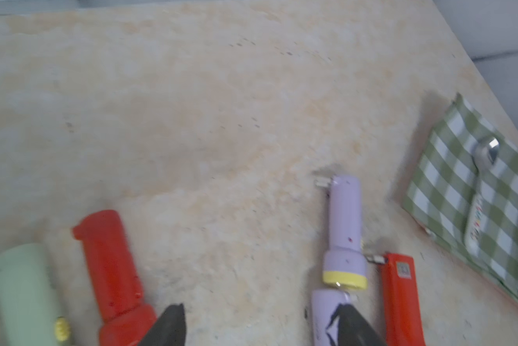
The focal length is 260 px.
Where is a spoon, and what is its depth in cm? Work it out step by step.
Location: (487, 147)
Endpoints: (466, 248), (489, 136)
Apparent size = √((489 - 466)² + (248 - 136)²) = 114 px
Actual size ≈ 16.8 cm
Depth = focal length · actual size / apparent size = 260 · 16.8 / 114 = 38.3 cm
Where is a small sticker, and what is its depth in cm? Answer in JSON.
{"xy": [404, 269], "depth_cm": 29.5}
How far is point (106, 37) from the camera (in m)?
0.330
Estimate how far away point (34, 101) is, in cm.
28.2
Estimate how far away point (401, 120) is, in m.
0.407
